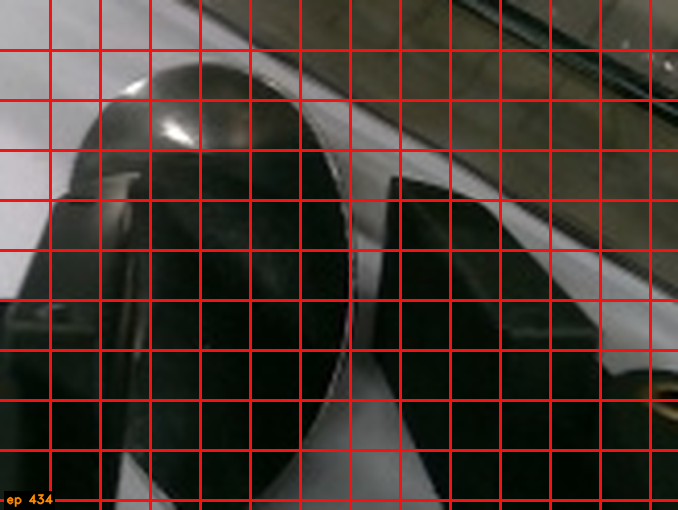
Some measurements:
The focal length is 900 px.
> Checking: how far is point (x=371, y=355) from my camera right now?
~3.8 inches
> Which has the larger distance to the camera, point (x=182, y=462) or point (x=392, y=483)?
Point (x=392, y=483)
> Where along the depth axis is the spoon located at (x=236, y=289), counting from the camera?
~3.5 inches
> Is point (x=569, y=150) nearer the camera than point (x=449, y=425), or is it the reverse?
Point (x=449, y=425)
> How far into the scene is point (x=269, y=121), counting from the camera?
~3.7 inches
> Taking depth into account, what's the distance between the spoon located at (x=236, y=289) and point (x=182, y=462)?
~0.7 inches
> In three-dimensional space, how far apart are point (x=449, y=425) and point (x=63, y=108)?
~2.8 inches
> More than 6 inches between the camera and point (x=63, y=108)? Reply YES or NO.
NO
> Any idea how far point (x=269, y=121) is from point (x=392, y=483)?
~1.7 inches
